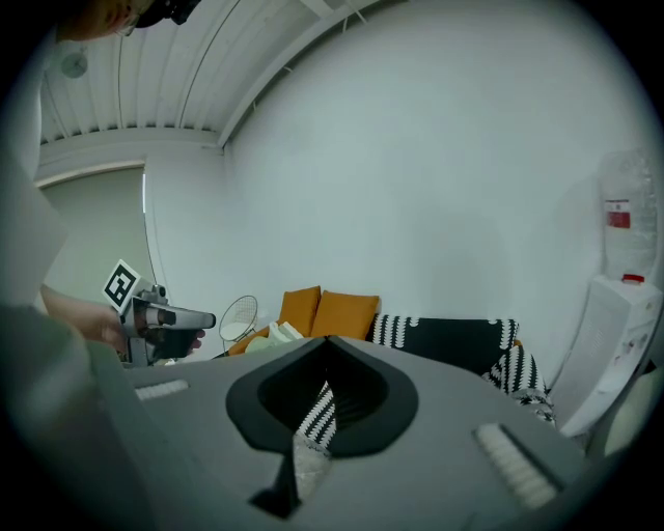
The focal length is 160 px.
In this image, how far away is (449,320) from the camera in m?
0.667

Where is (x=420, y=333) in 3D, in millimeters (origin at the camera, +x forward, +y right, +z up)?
(738, 511, -381)

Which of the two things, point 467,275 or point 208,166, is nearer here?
point 467,275

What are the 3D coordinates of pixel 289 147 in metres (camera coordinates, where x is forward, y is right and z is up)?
(1.110, -0.307, 0.965)

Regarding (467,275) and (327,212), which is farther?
(327,212)

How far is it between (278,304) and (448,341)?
5.002 ft

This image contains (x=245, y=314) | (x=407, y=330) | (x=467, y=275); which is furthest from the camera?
(x=245, y=314)

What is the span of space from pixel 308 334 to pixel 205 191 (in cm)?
213.3

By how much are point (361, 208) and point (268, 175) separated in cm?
104.0

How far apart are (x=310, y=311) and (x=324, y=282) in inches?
9.46

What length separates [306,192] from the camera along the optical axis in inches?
43.60

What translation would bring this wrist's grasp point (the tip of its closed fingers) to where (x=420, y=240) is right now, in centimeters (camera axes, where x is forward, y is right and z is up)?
(61.4, 48.2, 17.3)

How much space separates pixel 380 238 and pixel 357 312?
45.8 cm

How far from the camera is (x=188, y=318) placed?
0.594ft

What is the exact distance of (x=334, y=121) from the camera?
82.5 cm

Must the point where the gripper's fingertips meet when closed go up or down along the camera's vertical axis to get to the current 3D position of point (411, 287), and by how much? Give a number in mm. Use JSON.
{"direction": "down", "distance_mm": 80}

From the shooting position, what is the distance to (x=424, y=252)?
71.9 cm

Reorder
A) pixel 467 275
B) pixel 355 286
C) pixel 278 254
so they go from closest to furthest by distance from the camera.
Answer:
pixel 467 275, pixel 355 286, pixel 278 254

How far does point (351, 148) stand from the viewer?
820 mm

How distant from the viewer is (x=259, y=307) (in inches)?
71.20

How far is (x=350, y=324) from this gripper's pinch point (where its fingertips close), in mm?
851

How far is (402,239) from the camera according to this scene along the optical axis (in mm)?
779

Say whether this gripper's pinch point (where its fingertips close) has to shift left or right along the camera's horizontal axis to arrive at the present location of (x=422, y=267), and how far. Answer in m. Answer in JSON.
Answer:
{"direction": "right", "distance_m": 0.504}

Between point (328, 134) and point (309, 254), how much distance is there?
88.3 cm

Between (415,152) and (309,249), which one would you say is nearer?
(415,152)

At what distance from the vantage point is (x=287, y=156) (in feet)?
3.748

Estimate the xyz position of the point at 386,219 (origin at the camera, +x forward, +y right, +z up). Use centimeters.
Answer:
(80.8, 32.5, 24.3)
